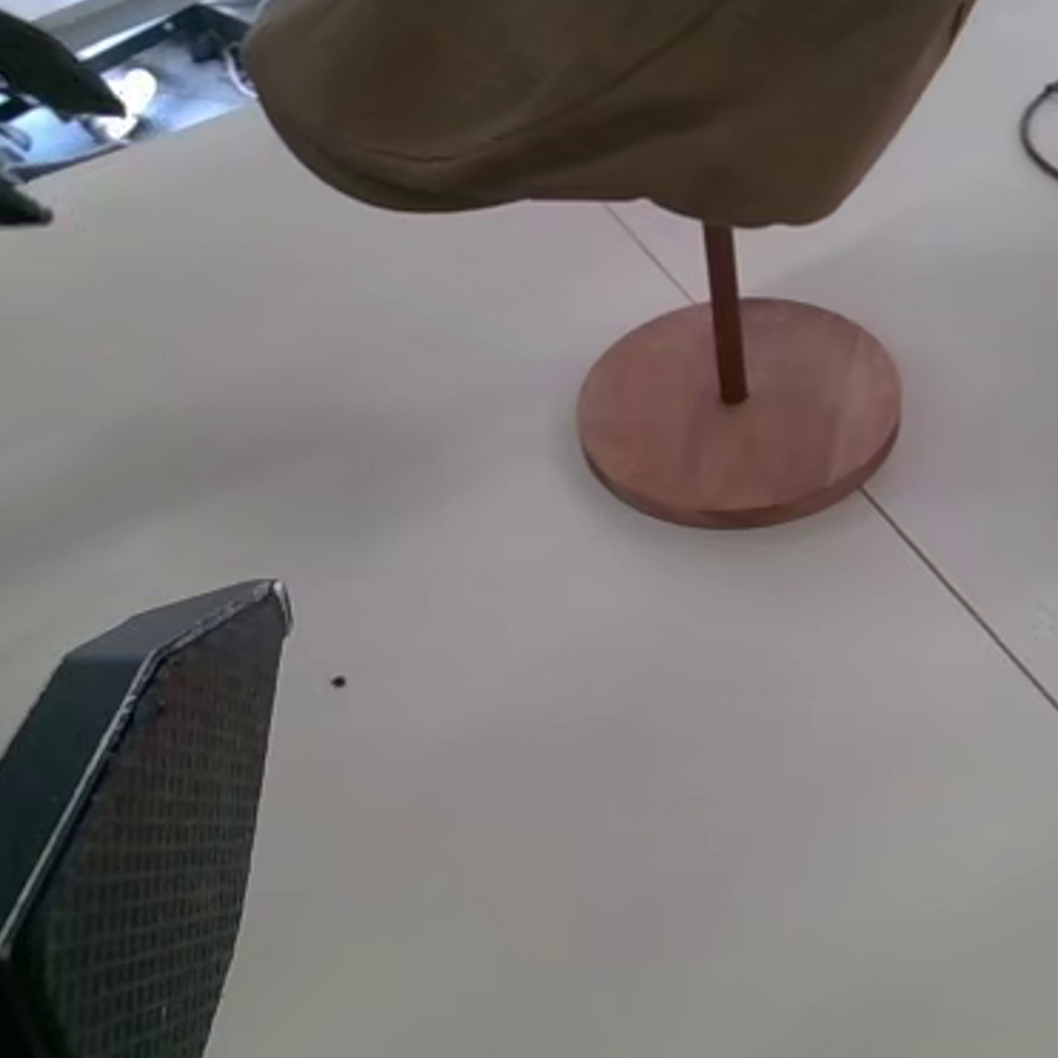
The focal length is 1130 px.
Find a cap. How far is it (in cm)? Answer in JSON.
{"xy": [634, 24], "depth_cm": 30.3}
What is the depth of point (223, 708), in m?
0.084
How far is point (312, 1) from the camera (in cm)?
34.4
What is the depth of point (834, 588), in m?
0.433
